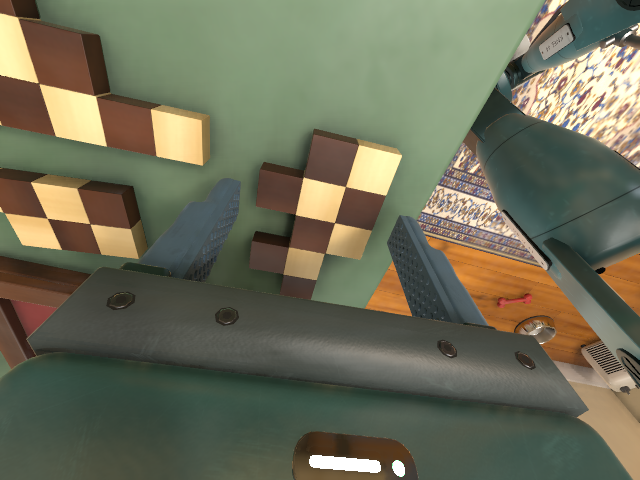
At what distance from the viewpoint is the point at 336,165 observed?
14.6 cm

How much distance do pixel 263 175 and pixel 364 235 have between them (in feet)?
0.229

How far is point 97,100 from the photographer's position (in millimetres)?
129

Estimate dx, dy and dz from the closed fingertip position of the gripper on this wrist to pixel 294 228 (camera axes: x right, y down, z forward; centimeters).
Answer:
(-1.5, 0.7, 1.7)

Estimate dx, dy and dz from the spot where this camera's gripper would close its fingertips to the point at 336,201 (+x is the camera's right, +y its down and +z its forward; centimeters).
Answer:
(1.0, -0.8, 0.6)

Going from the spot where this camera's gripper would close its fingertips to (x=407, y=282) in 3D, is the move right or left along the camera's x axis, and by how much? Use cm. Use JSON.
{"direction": "right", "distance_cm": 4.1}

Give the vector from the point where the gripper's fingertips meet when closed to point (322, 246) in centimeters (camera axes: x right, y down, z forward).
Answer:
(0.2, 1.8, 2.4)

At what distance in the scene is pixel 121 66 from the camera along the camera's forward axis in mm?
132

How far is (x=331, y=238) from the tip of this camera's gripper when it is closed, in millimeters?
26

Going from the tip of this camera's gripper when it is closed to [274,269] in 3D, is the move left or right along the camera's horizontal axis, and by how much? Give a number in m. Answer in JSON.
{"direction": "left", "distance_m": 0.030}

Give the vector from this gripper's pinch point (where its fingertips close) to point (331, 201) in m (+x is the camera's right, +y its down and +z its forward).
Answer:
(0.007, -0.008, 0.006)

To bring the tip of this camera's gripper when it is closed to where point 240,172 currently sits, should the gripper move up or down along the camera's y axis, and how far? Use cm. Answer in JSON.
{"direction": "up", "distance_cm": 2.5}

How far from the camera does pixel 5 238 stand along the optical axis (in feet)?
0.622

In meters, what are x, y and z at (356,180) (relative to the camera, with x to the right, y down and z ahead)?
(0.020, -0.032, 0.151)

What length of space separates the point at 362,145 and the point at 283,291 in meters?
0.114

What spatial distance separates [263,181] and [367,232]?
69 mm

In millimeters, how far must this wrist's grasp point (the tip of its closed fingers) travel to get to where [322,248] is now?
32

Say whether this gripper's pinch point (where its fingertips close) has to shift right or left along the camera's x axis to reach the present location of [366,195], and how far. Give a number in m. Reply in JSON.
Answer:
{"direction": "right", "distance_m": 0.027}

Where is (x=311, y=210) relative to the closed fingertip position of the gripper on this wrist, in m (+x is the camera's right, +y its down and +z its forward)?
(-0.004, -0.003, 0.010)

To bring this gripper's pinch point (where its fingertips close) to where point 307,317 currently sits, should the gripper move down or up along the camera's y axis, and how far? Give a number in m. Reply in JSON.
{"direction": "down", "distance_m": 0.032}
